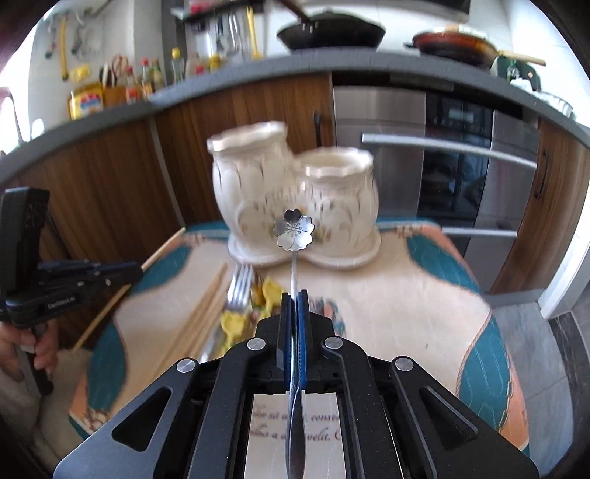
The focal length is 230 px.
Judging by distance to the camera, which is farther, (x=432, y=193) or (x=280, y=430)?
(x=432, y=193)

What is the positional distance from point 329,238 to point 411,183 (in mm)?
370

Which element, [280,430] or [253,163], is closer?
[280,430]

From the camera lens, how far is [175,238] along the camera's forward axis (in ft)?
1.144

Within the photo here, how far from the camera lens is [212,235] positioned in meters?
0.338

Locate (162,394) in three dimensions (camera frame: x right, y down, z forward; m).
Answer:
(-0.042, 0.047, 0.050)

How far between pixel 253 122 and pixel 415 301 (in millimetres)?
467

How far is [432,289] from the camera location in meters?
0.205

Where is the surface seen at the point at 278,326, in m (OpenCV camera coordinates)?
(-0.007, 0.036, 0.093)

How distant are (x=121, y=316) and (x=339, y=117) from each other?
0.514m

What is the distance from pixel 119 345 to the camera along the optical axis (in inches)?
7.03

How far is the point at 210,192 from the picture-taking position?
1.902ft

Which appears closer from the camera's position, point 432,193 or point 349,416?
point 349,416

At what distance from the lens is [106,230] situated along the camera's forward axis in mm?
380

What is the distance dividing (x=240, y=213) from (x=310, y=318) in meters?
0.145

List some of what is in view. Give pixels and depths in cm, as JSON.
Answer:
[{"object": "quilted cloth", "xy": [424, 302], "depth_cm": 19.5}, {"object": "white double vase", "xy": [295, 192], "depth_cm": 20.9}, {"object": "fork", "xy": [240, 286], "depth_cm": 24.9}]

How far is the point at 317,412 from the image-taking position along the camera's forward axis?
0.426 ft

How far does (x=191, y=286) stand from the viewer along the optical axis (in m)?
0.255
